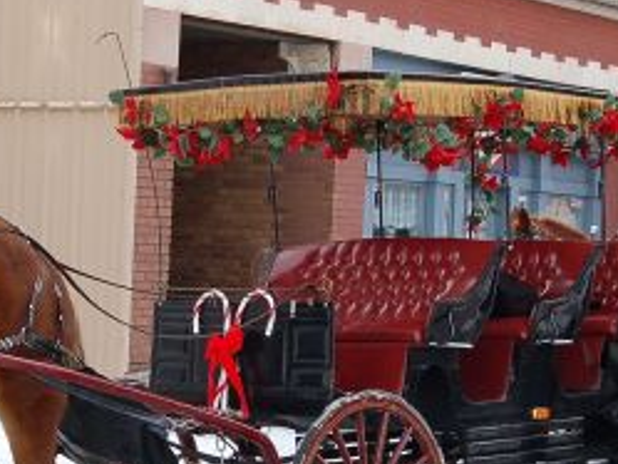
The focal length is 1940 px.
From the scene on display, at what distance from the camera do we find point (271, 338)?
8.64m

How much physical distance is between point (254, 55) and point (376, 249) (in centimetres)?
922

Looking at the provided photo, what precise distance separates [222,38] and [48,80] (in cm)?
237

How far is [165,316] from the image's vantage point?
892 cm

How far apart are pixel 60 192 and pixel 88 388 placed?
8.87m

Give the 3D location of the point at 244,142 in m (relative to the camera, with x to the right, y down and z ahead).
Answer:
(-0.30, -0.42, 9.12)

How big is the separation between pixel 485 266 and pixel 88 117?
25.9 feet

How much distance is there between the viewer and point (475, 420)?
9416mm

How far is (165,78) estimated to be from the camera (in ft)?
53.8

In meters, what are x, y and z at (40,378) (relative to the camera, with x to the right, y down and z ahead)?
(-1.09, 0.60, 7.88)

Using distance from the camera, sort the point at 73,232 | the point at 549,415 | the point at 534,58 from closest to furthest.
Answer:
1. the point at 549,415
2. the point at 73,232
3. the point at 534,58

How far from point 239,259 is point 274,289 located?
29.0ft

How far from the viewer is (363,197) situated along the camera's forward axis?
18310mm

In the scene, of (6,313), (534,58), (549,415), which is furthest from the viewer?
(534,58)

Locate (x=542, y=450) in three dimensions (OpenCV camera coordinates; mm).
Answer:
(1173, 1099, 9799)

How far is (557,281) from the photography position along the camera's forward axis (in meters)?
10.3

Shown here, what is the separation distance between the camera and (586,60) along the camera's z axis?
22026 millimetres

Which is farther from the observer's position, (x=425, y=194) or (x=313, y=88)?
(x=425, y=194)

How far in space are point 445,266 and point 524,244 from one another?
3.51ft

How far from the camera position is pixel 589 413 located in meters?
10.3

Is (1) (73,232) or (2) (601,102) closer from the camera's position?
(2) (601,102)

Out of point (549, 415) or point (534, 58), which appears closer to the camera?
point (549, 415)

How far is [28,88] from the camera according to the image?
55.5 ft
